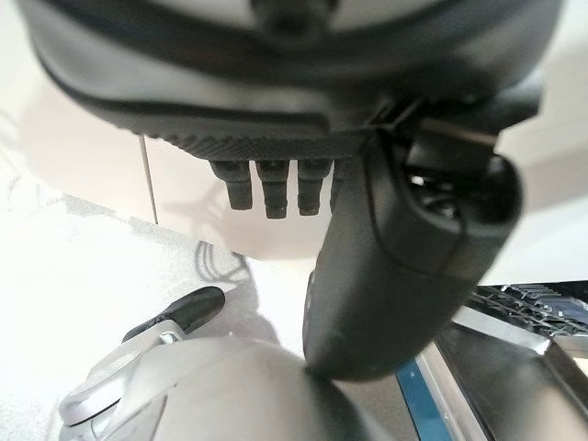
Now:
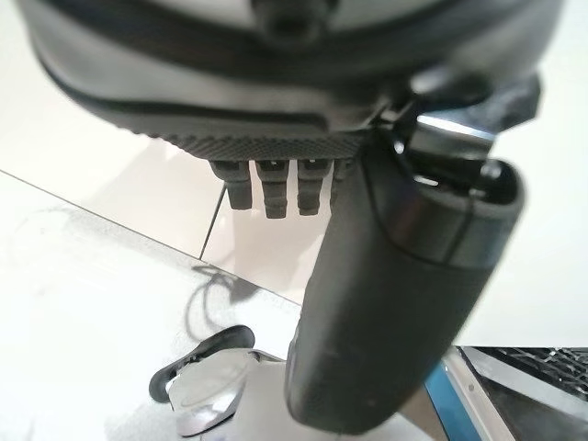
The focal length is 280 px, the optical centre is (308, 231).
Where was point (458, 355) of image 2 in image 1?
hidden
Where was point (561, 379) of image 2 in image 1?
[510, 314]
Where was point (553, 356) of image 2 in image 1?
[503, 292]
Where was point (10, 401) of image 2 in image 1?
out of view
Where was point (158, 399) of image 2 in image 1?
hidden
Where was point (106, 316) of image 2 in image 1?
[62, 285]
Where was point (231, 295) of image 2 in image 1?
[192, 257]
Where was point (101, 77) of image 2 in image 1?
on the gripper
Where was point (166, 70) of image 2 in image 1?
on the gripper
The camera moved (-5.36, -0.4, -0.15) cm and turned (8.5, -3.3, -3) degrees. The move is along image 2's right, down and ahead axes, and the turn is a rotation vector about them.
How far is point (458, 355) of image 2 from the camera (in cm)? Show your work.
Match in image 1: hidden, so can't triangulate
Depth by eye ~ 51.1 cm
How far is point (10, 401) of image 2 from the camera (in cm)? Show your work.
Match in image 1: out of view, so can't triangulate
Depth by eye ~ 47.9 cm
